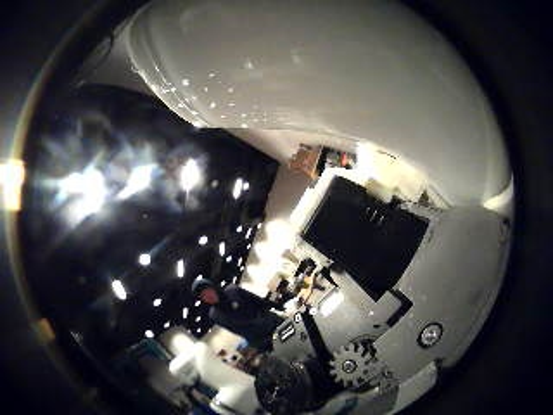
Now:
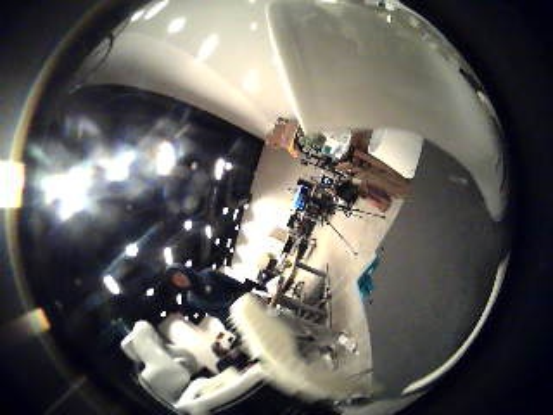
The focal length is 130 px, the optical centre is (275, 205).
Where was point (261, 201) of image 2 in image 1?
[275, 222]
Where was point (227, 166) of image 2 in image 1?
[244, 186]
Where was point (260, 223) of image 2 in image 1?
[272, 244]
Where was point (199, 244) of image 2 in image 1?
[211, 260]
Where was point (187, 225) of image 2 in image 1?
[202, 240]
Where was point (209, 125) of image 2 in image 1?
[230, 145]
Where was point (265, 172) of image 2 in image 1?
[280, 194]
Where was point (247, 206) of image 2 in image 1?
[260, 226]
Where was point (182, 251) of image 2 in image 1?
[193, 265]
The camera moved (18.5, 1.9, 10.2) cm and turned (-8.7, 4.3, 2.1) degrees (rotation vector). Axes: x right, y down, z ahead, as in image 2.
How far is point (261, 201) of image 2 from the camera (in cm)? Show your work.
Match in image 1: (275, 222)
Lens distortion: small
Without the rotation = (275, 222) rotated by (8.7, -4.3, -2.1) degrees = (266, 202)
Shift in x = 266 - 261 = 5 px, too small to triangulate
Depth: about 634.3 cm
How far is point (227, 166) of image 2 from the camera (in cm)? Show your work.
Match in image 1: (244, 186)
Lens distortion: small
Without the rotation = (244, 186) rotated by (8.7, -4.3, -2.1) degrees = (231, 166)
Shift in x = 231 - 227 = 4 px, too small to triangulate
Depth: about 449.9 cm
